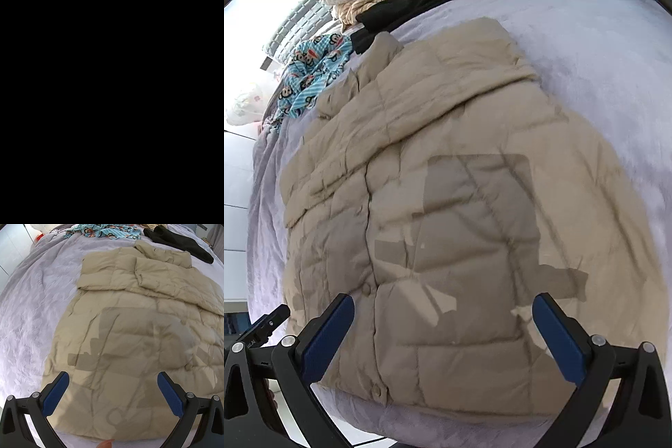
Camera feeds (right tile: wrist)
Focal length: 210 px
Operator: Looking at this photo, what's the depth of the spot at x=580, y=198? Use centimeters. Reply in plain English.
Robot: The spot at x=580, y=198 lies at roughly 14.7 cm from the camera.
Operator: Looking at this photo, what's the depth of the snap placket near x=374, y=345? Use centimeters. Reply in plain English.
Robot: The snap placket near x=374, y=345 lies at roughly 19.6 cm from the camera.
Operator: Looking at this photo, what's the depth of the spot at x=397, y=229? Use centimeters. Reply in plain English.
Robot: The spot at x=397, y=229 lies at roughly 21.8 cm from the camera.
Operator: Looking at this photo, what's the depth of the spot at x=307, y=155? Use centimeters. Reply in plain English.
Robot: The spot at x=307, y=155 lies at roughly 35.6 cm from the camera.
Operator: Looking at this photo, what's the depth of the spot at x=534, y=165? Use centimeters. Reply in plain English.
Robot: The spot at x=534, y=165 lies at roughly 17.1 cm from the camera.
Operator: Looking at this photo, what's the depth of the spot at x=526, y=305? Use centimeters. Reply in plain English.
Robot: The spot at x=526, y=305 lies at roughly 14.7 cm from the camera.
